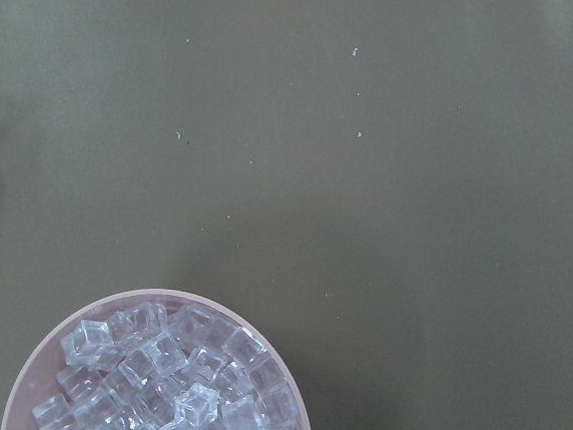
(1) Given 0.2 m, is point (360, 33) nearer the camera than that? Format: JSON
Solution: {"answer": false}
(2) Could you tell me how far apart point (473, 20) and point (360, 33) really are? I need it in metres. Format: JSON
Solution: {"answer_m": 0.091}
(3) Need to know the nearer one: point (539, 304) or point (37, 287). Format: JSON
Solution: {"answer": "point (539, 304)"}
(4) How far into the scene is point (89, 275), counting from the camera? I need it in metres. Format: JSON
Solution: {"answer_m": 0.397}
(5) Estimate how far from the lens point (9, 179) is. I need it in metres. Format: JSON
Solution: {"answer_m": 0.419}
